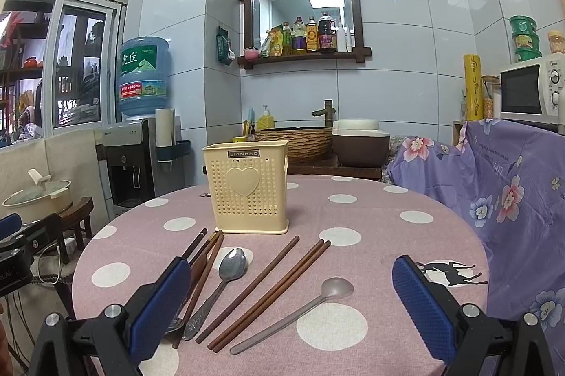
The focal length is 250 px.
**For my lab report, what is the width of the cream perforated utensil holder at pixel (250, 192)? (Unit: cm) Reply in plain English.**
For the cream perforated utensil holder at pixel (250, 192), the width is 13.3 centimetres.

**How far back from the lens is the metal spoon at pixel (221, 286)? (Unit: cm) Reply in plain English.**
The metal spoon at pixel (221, 286) has a depth from the camera of 28.4 centimetres.

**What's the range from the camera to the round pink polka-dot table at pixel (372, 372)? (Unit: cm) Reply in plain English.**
In this image, the depth of the round pink polka-dot table at pixel (372, 372) is roughly 15.9 centimetres.

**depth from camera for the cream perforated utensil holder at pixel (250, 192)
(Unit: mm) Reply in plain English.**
The estimated depth of the cream perforated utensil holder at pixel (250, 192) from the camera is 416 millimetres.

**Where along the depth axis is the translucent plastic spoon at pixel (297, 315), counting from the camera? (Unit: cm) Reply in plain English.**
The distance from the camera to the translucent plastic spoon at pixel (297, 315) is 24.0 centimetres.

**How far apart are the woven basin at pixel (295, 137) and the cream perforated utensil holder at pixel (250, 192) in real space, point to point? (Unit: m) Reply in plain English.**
The woven basin at pixel (295, 137) and the cream perforated utensil holder at pixel (250, 192) are 0.653 metres apart.

